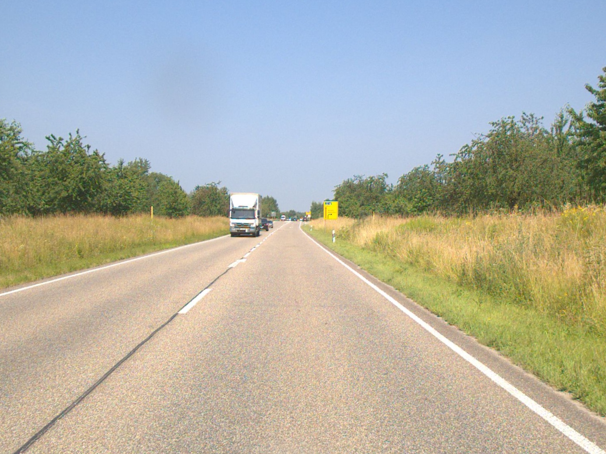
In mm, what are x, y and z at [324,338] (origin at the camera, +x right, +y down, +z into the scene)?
(281, 1403, 9316)

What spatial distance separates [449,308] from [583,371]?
16.7ft

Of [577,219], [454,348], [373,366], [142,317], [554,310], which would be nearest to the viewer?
[373,366]

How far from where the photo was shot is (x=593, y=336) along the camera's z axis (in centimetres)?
984

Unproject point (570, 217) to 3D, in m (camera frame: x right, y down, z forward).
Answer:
(6.51, -0.22, 17.23)

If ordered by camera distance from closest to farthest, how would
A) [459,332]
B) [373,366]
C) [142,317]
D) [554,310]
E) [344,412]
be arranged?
1. [344,412]
2. [373,366]
3. [459,332]
4. [142,317]
5. [554,310]

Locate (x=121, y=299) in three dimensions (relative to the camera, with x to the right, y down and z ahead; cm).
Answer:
(-347, 132, 1352)

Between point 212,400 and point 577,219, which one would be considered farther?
point 577,219

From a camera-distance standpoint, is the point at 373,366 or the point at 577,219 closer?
the point at 373,366

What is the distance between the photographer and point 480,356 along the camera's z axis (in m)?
8.20

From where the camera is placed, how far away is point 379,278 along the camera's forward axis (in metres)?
19.0

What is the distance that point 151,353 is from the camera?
27.1ft

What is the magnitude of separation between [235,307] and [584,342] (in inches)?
229

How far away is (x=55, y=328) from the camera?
391 inches

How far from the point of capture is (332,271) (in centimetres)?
2144

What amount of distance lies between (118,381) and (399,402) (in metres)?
2.67

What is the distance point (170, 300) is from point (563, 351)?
774 centimetres

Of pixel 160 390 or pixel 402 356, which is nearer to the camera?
pixel 160 390

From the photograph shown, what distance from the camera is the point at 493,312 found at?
11690 millimetres

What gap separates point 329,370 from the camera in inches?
291

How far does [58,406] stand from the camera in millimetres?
5827

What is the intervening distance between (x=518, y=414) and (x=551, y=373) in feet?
5.33

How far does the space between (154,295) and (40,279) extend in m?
4.73
